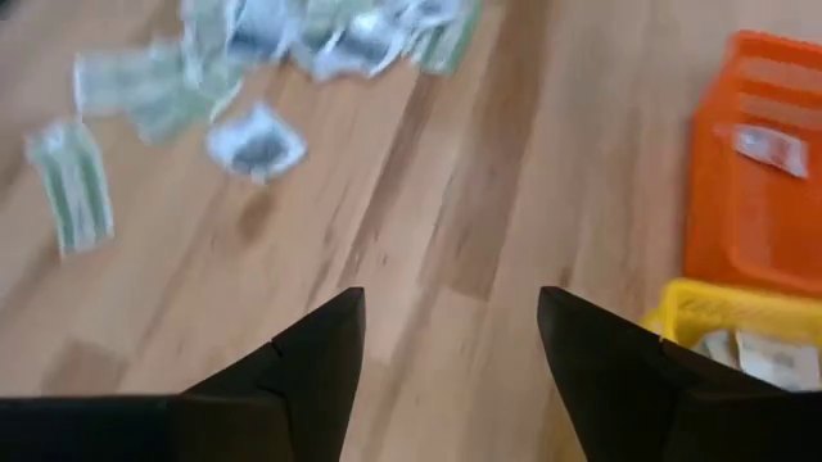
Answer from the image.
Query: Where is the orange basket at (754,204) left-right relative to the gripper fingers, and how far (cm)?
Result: right by 20.9 cm
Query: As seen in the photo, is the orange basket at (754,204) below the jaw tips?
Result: no
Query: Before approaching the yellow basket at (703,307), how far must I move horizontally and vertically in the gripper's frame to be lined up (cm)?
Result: right by 12.7 cm, down by 4.8 cm
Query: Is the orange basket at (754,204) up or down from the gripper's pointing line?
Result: down
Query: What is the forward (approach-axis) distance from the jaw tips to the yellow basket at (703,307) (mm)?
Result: ~78 mm
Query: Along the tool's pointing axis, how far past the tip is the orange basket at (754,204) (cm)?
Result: ~16.2 cm
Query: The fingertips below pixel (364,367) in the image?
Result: no
